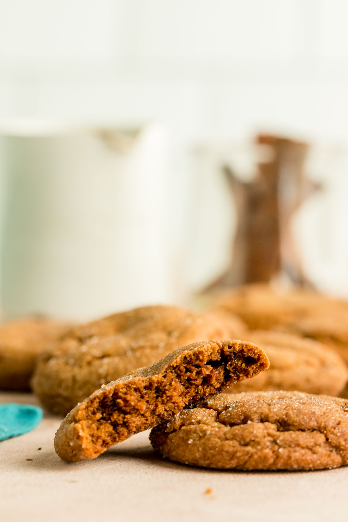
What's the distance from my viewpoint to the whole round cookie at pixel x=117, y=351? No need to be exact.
14 inches.

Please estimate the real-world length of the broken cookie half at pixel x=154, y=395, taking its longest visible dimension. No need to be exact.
3 inches.

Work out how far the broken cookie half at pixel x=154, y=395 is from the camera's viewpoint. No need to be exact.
12 inches.

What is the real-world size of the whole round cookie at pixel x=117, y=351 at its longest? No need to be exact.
3 inches.

